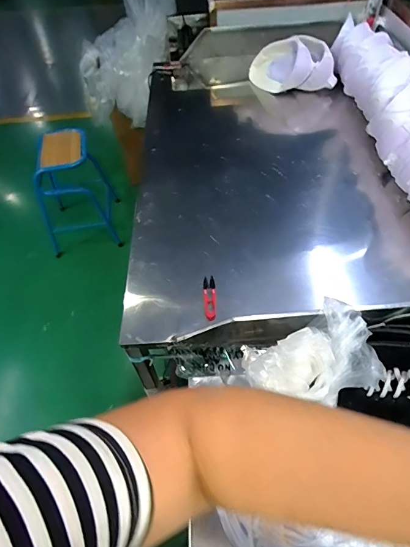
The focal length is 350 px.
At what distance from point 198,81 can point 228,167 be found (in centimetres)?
80.2

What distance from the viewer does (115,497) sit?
0.184 metres

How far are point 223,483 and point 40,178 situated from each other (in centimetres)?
187.1

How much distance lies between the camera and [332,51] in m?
1.170

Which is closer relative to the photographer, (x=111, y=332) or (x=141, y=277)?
(x=141, y=277)

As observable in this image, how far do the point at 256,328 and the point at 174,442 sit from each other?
16.49 inches

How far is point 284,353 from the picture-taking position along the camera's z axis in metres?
0.482

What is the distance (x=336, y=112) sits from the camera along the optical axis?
1247 millimetres

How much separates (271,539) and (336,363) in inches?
8.78

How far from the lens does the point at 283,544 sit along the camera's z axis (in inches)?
14.87

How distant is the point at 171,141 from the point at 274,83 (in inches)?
18.50

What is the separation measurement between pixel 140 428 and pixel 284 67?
50.41 inches

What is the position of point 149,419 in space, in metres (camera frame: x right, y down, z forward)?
(-0.038, 0.099, 0.236)

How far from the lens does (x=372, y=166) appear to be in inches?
38.26

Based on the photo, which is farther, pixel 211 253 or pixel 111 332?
pixel 111 332

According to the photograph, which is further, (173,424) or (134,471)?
(173,424)

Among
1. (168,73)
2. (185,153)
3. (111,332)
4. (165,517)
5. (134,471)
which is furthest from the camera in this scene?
(111,332)

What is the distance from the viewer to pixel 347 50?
1136mm

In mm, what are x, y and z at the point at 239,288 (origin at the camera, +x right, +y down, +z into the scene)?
(69, 31, 707)

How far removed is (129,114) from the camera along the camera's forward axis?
1890mm

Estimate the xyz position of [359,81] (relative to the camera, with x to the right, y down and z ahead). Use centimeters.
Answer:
(46.0, -57.2, 107.2)

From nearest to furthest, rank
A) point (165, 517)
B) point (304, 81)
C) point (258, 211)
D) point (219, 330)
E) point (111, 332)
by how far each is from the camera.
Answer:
1. point (165, 517)
2. point (219, 330)
3. point (258, 211)
4. point (304, 81)
5. point (111, 332)

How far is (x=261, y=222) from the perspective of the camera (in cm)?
83.4
